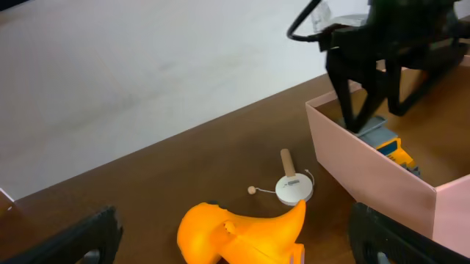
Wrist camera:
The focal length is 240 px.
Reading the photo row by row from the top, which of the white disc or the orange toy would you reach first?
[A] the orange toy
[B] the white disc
B
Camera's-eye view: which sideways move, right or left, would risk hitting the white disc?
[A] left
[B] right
B
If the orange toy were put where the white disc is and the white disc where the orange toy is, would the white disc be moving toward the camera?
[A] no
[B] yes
B
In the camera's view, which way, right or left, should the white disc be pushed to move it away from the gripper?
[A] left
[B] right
B
